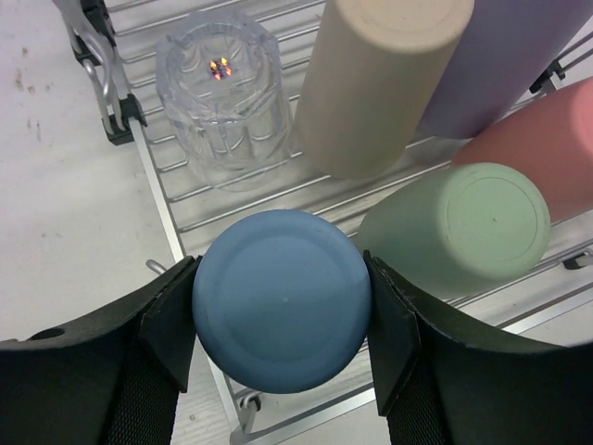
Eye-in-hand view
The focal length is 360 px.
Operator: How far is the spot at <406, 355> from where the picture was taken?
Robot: 87 mm
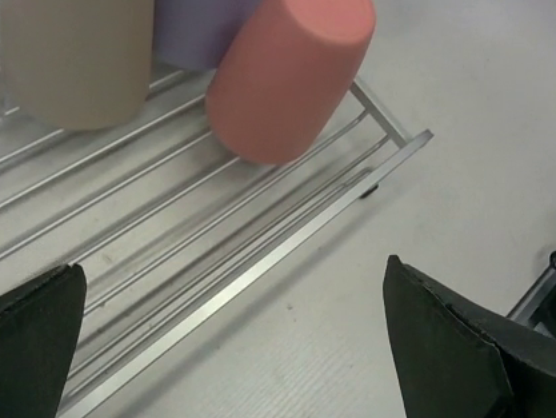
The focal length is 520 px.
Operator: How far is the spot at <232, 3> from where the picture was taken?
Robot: 303 mm
